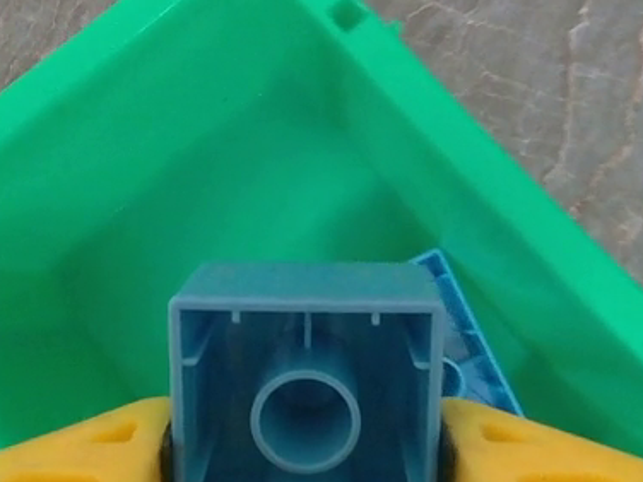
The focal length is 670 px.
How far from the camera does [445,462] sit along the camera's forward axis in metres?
0.085

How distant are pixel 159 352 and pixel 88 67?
0.322 ft

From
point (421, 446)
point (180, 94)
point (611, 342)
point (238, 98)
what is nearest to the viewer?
point (421, 446)

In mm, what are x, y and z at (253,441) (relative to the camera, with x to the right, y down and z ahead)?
(-9, 26, 90)

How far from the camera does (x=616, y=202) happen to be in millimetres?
206

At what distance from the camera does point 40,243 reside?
0.186 metres

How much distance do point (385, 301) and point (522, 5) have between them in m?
0.167

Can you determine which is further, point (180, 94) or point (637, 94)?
point (637, 94)

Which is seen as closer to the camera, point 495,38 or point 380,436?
point 380,436

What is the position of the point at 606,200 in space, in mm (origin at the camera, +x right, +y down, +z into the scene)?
(87, -13, 206)

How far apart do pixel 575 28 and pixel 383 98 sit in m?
0.111

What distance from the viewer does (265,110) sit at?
8.14 inches

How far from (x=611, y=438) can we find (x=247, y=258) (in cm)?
11.2

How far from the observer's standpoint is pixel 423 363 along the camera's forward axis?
0.082m

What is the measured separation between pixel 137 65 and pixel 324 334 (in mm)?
86

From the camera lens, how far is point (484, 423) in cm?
8.4

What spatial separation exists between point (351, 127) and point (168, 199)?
2.48 inches

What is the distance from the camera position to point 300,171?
0.206 m

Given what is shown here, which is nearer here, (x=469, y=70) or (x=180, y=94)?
(x=180, y=94)

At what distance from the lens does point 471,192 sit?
0.134m

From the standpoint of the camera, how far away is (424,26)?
8.44 inches

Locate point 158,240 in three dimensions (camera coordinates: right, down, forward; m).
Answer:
(-0.051, -0.001, 0.208)

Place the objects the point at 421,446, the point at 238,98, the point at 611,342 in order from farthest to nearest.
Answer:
the point at 238,98 → the point at 611,342 → the point at 421,446
